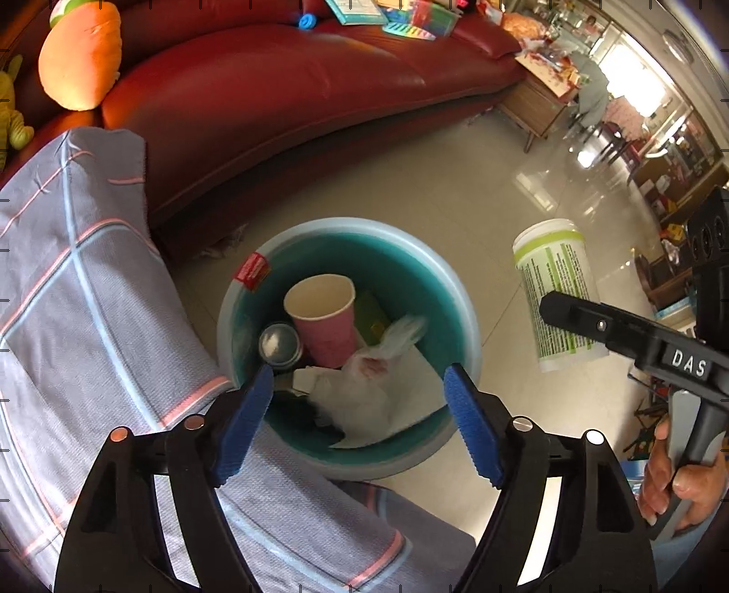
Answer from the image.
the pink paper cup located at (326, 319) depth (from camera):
25.2 cm
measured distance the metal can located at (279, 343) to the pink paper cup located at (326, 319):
8.0 cm
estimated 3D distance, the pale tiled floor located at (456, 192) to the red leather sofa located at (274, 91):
78.8 cm
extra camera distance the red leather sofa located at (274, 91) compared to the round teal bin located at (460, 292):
10.3 cm
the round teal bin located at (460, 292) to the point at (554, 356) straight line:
13.8 cm
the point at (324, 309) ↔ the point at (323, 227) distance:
7.7 cm
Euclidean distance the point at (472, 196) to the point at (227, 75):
92.9 cm
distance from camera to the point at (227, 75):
33.4 cm
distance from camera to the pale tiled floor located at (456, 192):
95.7 cm
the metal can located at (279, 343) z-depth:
29.8 cm
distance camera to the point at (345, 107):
46.1 cm
